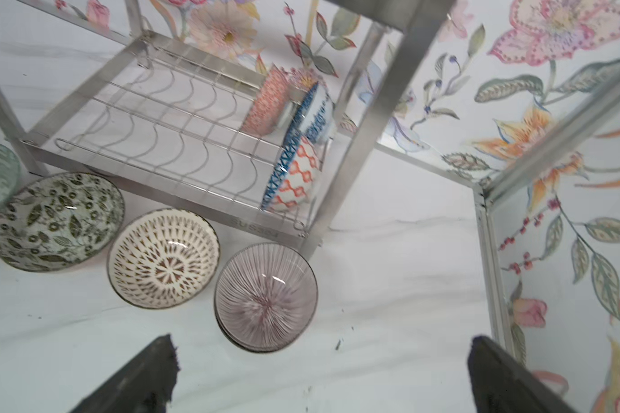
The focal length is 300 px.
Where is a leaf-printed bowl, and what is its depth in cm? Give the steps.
Position in the image: (58, 222)
Opposite edges: (43, 178), (72, 265)
Size in pixels = √((72 − 43)² + (265 − 178)²) = 92 px
Actual size ≈ 10.2 cm
Depth = focal length × actual size / size in pixels = 300 × 10.2 / 92 = 33.3 cm
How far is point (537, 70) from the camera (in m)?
0.504
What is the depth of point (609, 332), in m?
0.388
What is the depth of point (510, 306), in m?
0.551
